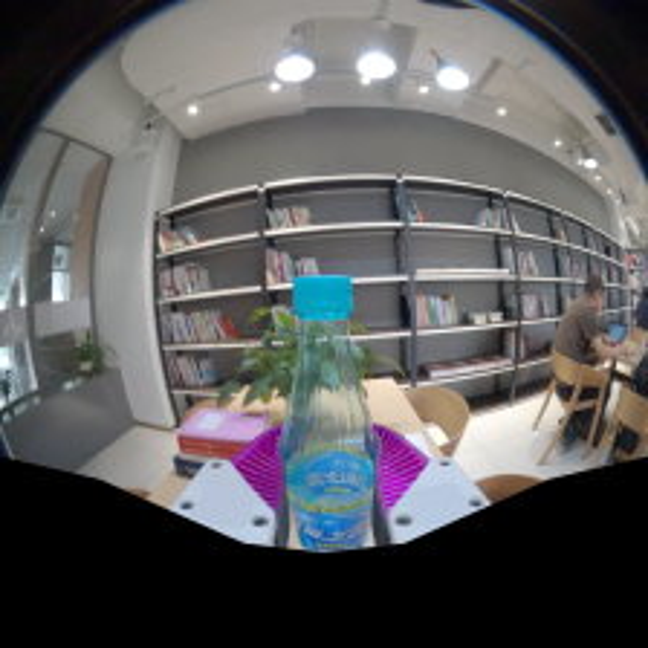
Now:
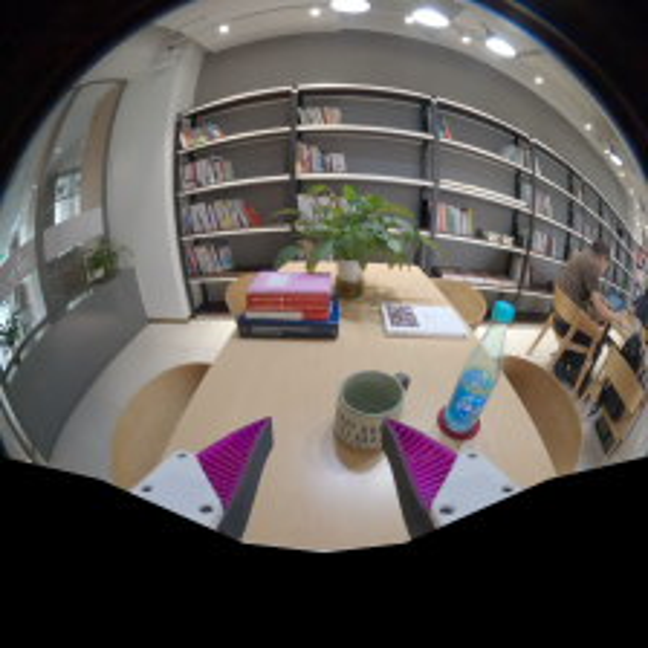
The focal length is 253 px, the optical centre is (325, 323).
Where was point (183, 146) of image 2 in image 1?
[161, 249]
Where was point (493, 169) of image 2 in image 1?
[470, 242]
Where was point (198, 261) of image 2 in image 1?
[180, 372]
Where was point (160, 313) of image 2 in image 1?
[146, 418]
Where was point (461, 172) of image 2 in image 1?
[437, 255]
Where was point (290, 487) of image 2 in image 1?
out of view
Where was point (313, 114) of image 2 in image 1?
[282, 215]
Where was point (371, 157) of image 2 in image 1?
[344, 258]
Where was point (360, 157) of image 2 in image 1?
[333, 259]
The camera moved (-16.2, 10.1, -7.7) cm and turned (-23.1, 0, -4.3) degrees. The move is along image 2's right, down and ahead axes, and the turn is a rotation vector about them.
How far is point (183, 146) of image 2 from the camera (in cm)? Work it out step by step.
In image 1: (161, 249)
Lens distortion: too large to triangulate
Estimated depth ≈ 153.6 cm
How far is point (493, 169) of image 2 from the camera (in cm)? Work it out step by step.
In image 1: (470, 242)
Lens distortion: too large to triangulate
Estimated depth ≈ 163.8 cm
